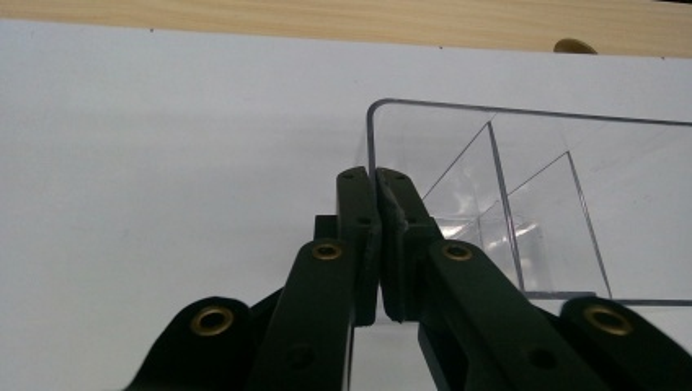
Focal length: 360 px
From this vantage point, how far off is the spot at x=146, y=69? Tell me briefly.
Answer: From the viewpoint of this photo, the spot at x=146, y=69 is 214 mm away.
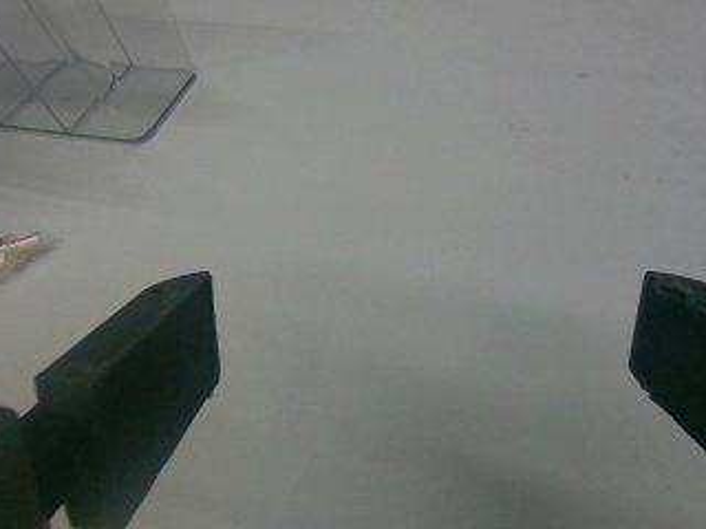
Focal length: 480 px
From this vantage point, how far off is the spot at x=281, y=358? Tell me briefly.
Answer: From the viewpoint of this photo, the spot at x=281, y=358 is 158 mm away.
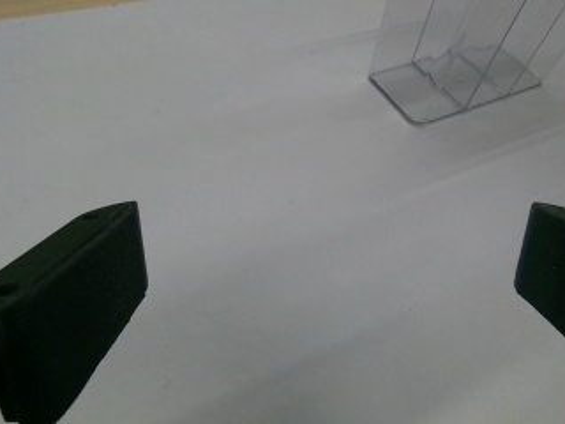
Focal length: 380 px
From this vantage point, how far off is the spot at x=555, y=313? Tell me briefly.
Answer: From the viewpoint of this photo, the spot at x=555, y=313 is 80 mm away.
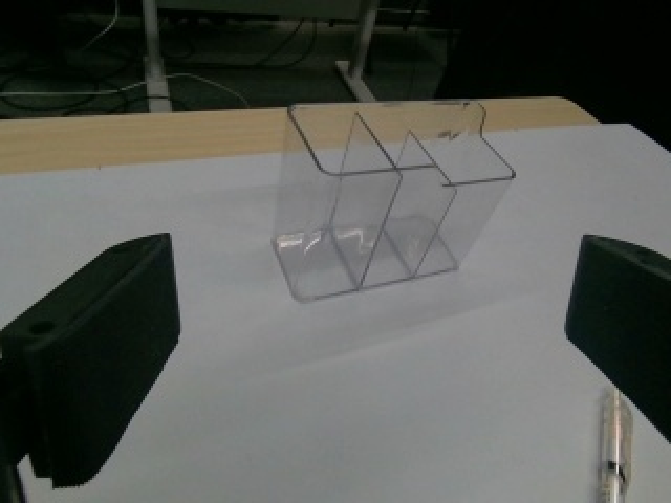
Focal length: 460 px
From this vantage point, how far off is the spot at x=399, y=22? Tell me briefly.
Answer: From the viewpoint of this photo, the spot at x=399, y=22 is 2335 mm away.
